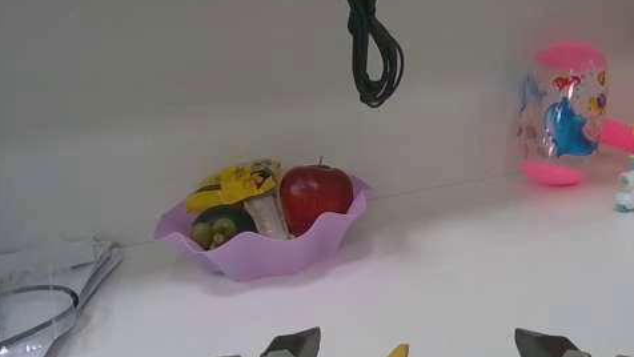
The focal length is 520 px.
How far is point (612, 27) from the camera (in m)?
0.704
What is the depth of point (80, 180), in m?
0.586
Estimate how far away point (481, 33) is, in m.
0.657
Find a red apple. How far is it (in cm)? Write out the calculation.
Pixel: (315, 189)
Edges: (283, 208), (348, 176)
Size in the image = sqrt((348 - 283)^2 + (208 - 176)^2) = 72 px
Real size: about 7.5 cm
Distance from the camera = focal length * real size / size in the image = 520 * 7.5 / 72 = 54.2 cm
